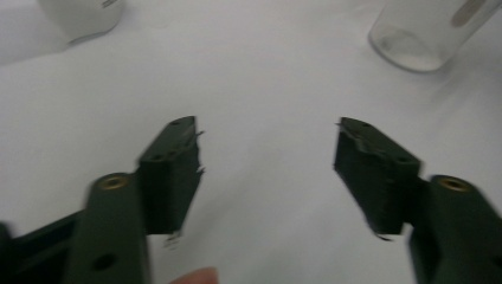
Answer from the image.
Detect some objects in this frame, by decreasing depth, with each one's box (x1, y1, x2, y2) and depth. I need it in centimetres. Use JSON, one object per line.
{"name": "clear plastic cup", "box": [369, 0, 502, 72], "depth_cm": 22.3}
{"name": "white cup", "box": [38, 0, 124, 41], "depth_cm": 17.8}

